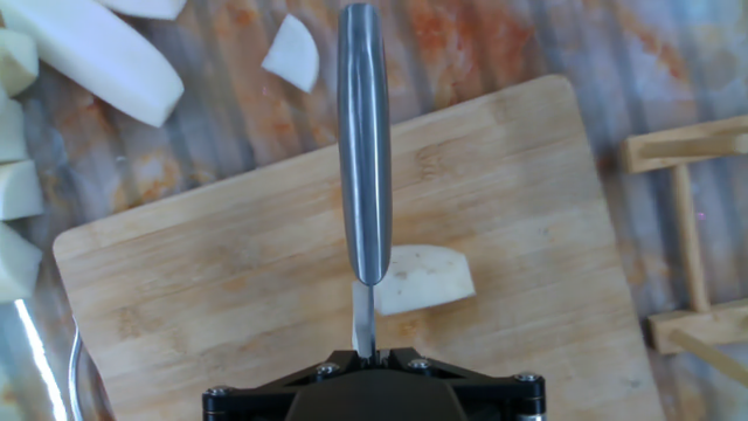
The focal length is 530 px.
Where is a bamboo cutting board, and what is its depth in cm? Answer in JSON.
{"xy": [208, 275], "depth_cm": 33.1}
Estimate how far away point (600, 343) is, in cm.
32.1
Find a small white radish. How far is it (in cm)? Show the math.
Position in the image: (292, 59)
Edge pixels: (285, 79), (309, 32)
Span in the image = sqrt((309 - 285)**2 + (79 - 32)**2) = 53 px
Physical span ~ 3.2 cm
Depth = focal length * physical span / span in the image = 530 * 3.2 / 53 = 32.0 cm
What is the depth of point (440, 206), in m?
0.320
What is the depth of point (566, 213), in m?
0.316
